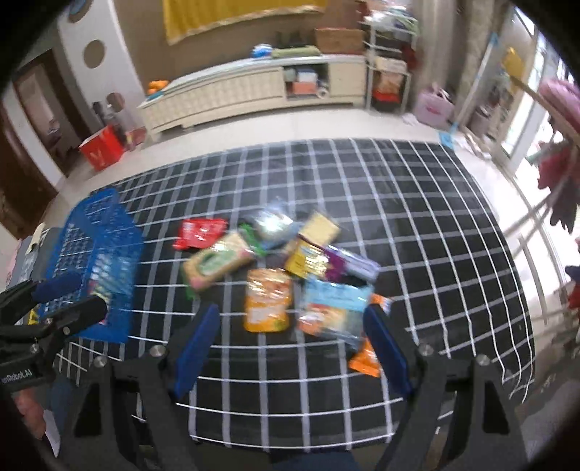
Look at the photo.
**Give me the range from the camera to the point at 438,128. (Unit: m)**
1.235 m, roughly.

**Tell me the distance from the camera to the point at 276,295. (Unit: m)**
Estimated at 0.299 m.

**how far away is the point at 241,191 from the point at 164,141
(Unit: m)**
About 1.601 m, straight-line.

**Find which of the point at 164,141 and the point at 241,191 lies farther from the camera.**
It's the point at 164,141.

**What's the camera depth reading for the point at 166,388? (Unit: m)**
Estimated at 0.053 m.

